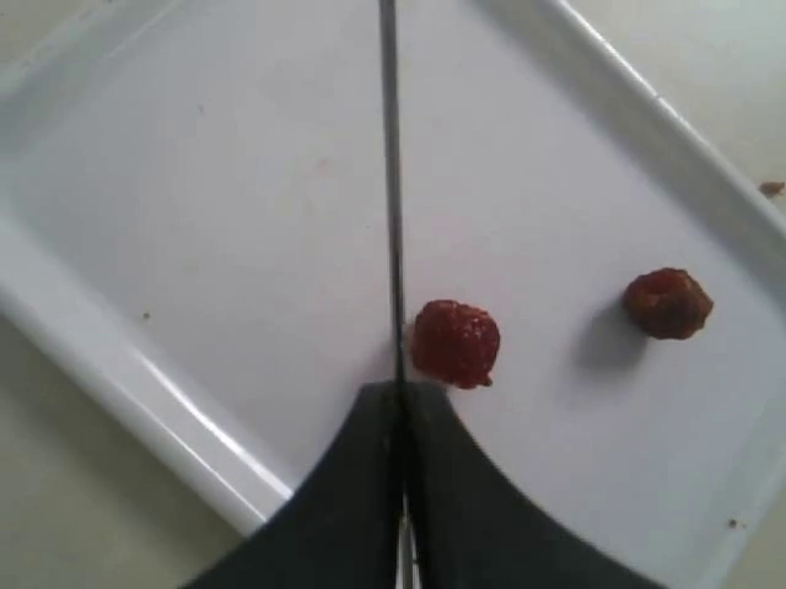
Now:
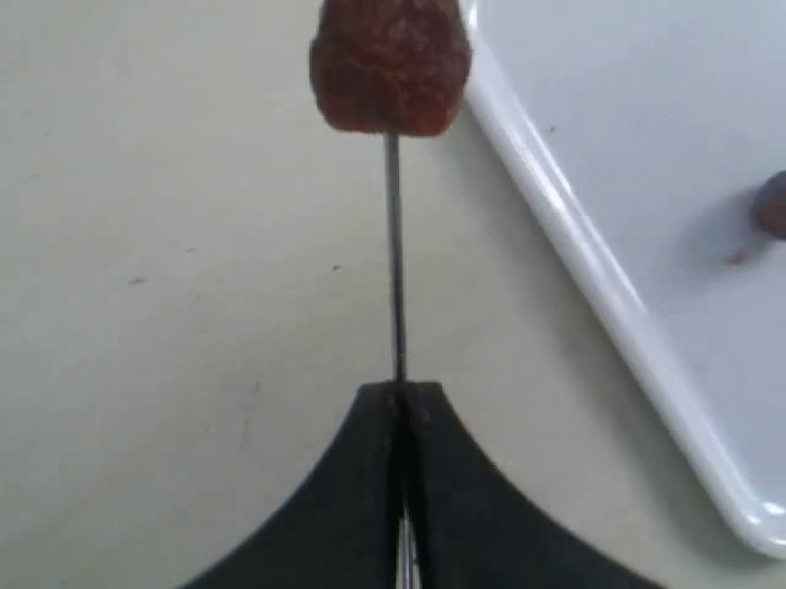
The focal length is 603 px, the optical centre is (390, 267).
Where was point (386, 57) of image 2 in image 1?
moved
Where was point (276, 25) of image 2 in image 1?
out of view
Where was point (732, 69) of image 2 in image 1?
[357, 191]
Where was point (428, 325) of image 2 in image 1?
out of view
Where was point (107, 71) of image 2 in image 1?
out of view
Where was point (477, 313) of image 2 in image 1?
out of view
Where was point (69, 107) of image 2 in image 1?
out of view
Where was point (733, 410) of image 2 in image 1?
out of view
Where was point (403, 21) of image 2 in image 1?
moved
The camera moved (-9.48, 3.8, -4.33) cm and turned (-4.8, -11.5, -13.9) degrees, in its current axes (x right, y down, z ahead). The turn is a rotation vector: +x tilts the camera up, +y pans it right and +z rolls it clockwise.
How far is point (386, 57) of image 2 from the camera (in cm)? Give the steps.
Same point in image 1: it moved, so can't triangulate
Depth by eye ≈ 9.2 cm
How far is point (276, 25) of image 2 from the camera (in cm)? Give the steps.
Same point in image 1: out of view, so can't triangulate
Depth by eye ≈ 23.1 cm
